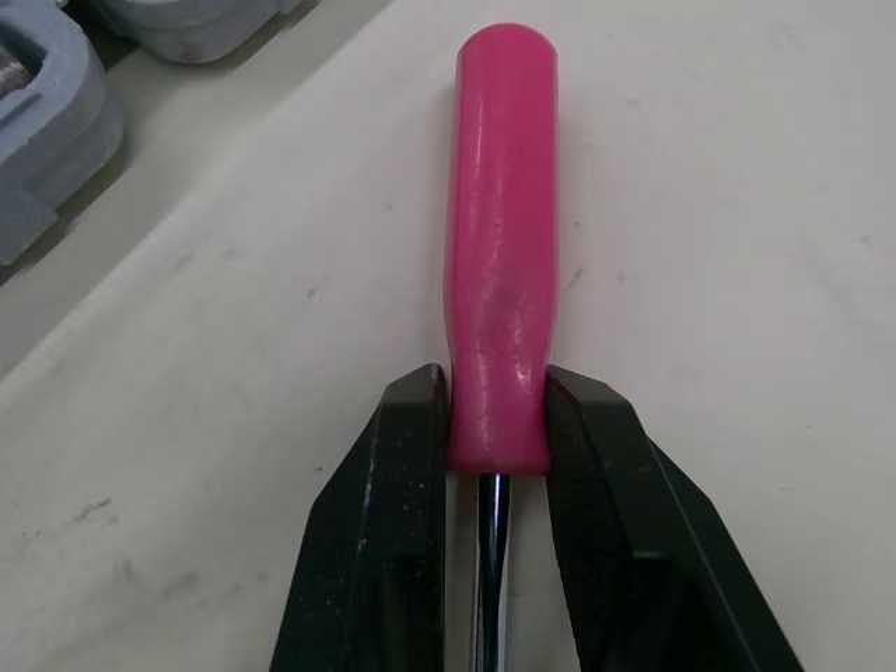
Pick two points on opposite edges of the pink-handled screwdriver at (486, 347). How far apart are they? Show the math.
Actual size ≈ 1.7 cm
Edges: (449, 346), (547, 349)
Size in the image = √((547 − 449)² + (349 − 346)²) = 98 px
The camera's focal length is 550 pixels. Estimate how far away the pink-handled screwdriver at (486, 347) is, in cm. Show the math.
Depth = focal length × actual size / size in the image = 550 × 1.7 / 98 = 9.5 cm
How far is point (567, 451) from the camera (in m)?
0.08
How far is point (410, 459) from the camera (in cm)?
6.9
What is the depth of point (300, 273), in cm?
10.8
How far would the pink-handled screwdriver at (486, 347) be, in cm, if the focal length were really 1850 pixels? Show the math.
Depth = focal length × actual size / size in the image = 1850 × 1.7 / 98 = 32.1 cm
